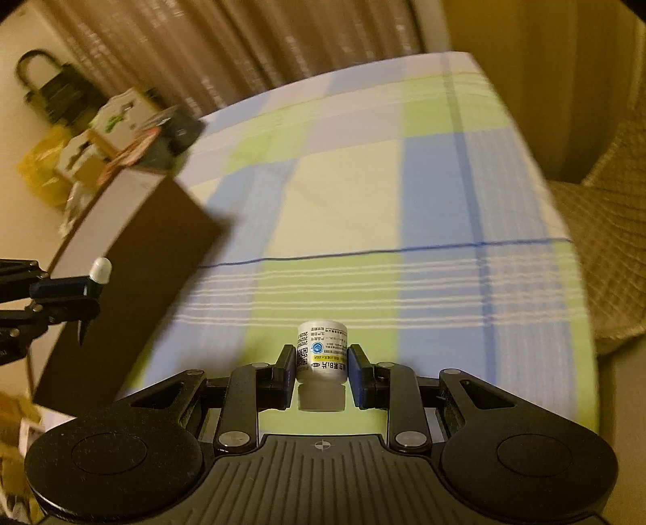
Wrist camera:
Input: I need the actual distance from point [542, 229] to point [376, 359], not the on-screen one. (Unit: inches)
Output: 7.9 in
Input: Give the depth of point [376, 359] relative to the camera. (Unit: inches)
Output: 9.4 in
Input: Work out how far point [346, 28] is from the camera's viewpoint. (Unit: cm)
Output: 102.6 cm
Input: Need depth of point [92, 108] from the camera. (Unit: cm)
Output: 134.1 cm
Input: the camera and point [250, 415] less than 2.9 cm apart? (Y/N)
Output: N
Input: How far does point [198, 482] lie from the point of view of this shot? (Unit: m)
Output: 0.042 m
